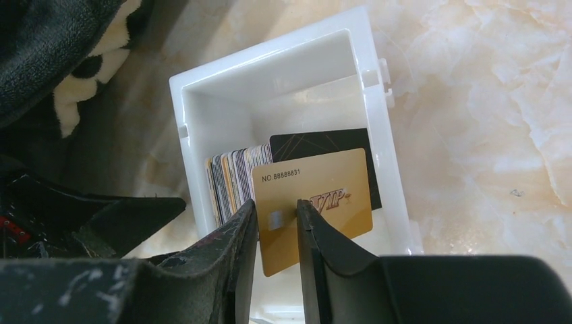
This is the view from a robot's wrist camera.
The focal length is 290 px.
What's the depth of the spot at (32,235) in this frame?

It's about 169 millimeters away.

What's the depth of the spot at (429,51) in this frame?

It's about 193 millimeters away.

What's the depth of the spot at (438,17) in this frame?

It's about 189 millimeters away.

